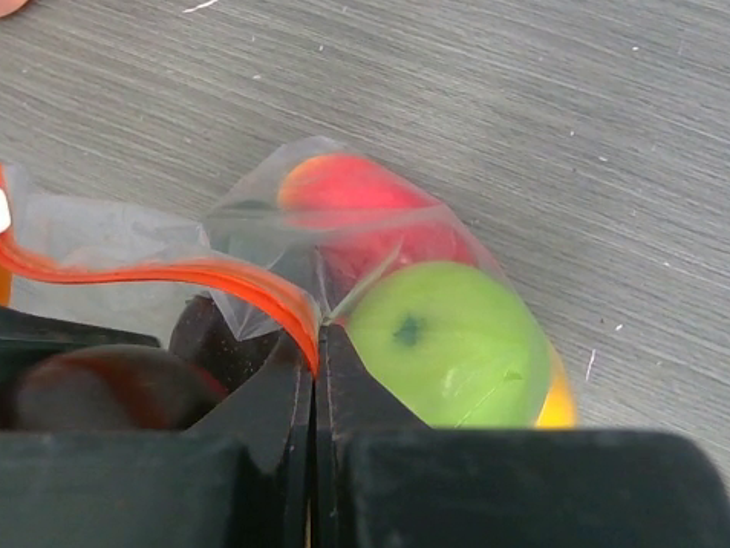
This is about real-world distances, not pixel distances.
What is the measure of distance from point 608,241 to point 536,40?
11.9cm

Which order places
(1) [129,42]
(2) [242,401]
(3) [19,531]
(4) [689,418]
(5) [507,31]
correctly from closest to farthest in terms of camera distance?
(3) [19,531]
(2) [242,401]
(4) [689,418]
(5) [507,31]
(1) [129,42]

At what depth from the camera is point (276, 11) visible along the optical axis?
1.176ft

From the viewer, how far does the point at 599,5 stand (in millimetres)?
338

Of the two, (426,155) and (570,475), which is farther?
(426,155)

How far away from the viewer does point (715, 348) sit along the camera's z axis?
0.319 m

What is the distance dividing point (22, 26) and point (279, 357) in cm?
37.8

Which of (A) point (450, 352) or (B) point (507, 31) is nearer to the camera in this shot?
(A) point (450, 352)

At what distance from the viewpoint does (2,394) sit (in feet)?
0.451

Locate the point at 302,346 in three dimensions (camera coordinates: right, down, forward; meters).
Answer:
(-0.013, 0.015, 0.124)

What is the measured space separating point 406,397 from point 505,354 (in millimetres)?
41

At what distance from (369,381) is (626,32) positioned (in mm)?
311

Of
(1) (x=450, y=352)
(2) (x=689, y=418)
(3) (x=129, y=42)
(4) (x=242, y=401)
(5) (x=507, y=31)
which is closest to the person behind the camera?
(4) (x=242, y=401)

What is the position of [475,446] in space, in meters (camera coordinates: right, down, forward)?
(0.006, 0.010, 0.034)

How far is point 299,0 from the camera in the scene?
0.357 meters

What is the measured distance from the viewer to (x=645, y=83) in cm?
33.2

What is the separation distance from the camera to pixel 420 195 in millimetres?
329

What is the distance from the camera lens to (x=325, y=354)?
11.9 cm

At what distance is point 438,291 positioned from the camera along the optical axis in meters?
0.224

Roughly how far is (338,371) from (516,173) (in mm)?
255

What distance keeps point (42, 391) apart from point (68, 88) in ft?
1.003

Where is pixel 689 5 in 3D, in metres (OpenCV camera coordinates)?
(0.175, -0.146, 0.333)

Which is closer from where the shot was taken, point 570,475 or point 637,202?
point 570,475
